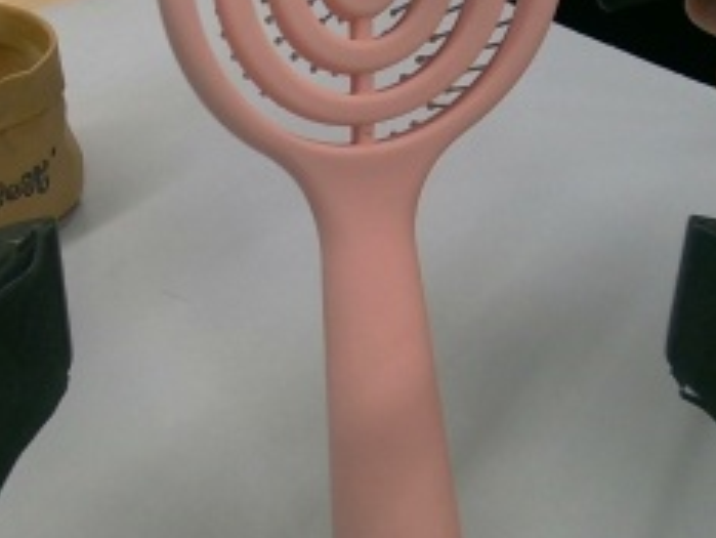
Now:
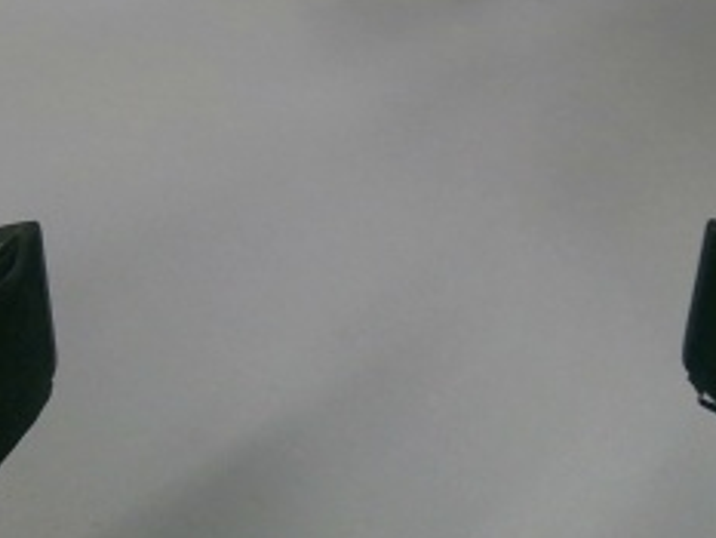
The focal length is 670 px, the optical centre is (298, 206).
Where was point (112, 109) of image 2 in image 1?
out of view
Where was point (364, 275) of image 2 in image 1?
out of view
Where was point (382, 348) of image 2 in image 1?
out of view
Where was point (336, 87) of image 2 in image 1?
out of view
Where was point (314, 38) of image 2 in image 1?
out of view
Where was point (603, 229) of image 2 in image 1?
out of view
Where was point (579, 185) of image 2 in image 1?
out of view
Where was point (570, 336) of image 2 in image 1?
out of view
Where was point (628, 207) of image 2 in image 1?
out of view
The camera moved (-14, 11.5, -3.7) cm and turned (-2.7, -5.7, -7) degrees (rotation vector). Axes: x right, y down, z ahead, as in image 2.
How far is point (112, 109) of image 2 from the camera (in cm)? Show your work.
In image 1: out of view, so can't triangulate
Estimated depth ≈ 22.1 cm
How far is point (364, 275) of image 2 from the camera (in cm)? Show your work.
In image 1: out of view, so can't triangulate
Estimated depth ≈ 18.3 cm
